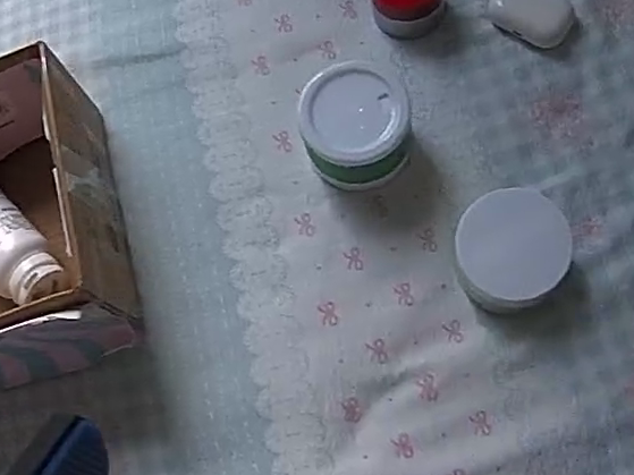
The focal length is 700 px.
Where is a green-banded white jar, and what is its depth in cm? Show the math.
Position in the image: (356, 121)
Opposite edges: (298, 126), (411, 126)
Size in the image = 411 - 298 = 113 px
Actual size ≈ 6.7 cm
Depth = focal length · actual size / size in the image = 700 · 6.7 / 113 = 41.5 cm
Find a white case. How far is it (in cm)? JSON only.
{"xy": [531, 11], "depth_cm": 46.9}
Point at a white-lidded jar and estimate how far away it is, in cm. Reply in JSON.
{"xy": [513, 247], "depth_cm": 40.0}
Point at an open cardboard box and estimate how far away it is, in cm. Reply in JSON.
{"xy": [86, 155], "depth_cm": 40.8}
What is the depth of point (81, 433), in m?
0.102
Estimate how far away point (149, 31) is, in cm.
48.9
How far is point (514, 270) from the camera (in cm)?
39.6
